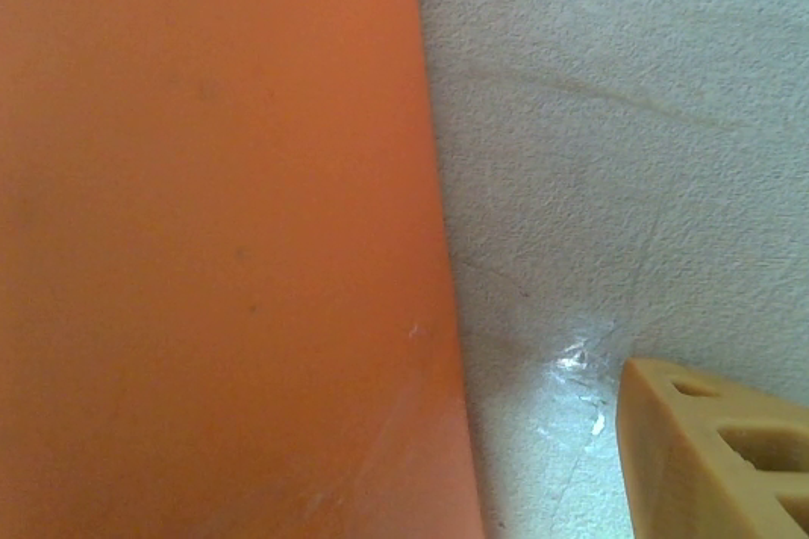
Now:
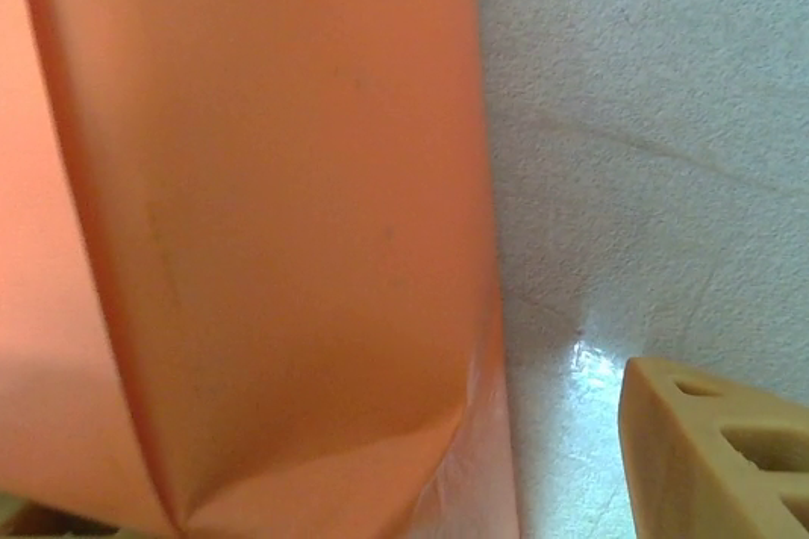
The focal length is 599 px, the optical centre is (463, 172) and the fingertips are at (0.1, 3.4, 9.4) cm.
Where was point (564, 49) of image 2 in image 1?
out of view
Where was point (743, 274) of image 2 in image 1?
[688, 219]
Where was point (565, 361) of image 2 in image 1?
[514, 326]
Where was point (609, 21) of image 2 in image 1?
out of view
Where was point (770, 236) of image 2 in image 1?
[713, 176]
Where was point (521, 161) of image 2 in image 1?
[454, 115]
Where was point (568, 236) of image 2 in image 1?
[507, 192]
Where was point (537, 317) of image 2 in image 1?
[482, 281]
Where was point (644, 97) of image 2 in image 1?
[571, 35]
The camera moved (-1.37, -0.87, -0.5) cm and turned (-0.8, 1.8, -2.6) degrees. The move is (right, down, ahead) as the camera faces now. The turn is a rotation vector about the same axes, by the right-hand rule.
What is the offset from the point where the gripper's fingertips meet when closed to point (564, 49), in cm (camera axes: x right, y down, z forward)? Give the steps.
In image 1: out of view, so can't triangulate
Depth ~ 9.3 cm
Right of the camera = (x - centre x) * depth / focal length = (564 - 463) * 9.3 / 599 = 1.6 cm
Down from the camera = (y - centre y) * depth / focal length = (49 - 172) * 9.3 / 599 = -1.9 cm
From the fingertips = (right, down, depth) - fingertips = (1.6, -1.9, 9.3) - (0.1, 3.4, 9.4) = (1.5, -5.3, -0.1) cm
If I closed now, would that point be between the fingertips? no
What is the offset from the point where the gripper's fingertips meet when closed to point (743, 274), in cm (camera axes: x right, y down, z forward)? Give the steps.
In image 1: (688, 219)
Lens distortion: small
With the camera's turn undone = (688, 219) rotated by (0.8, -1.8, 2.6) degrees = (664, 220)
Disparity in x = 664 - 743 = -79 px
Pixels from centre = 664 - 463 = 201 px
Depth = (focal length * move right - pixels from centre * move ahead) / disparity = (599 * (-1.37) - 201 * (-0.5)) / (-79) = (-820.63 - (-100.5)) / (-79) = -720.13 / (-79) = 9.1 cm
Right of the camera = (x - centre x) * depth / focal length = (743 - 463) * 9.1 / 599 = 4.3 cm
Down from the camera = (y - centre y) * depth / focal length = (274 - 172) * 9.1 / 599 = 1.5 cm
From the fingertips = (right, down, depth) - fingertips = (4.3, 1.5, 9.1) - (0.1, 3.4, 9.4) = (4.2, -1.9, -0.3) cm
If I closed now, would that point be between the fingertips? maybe
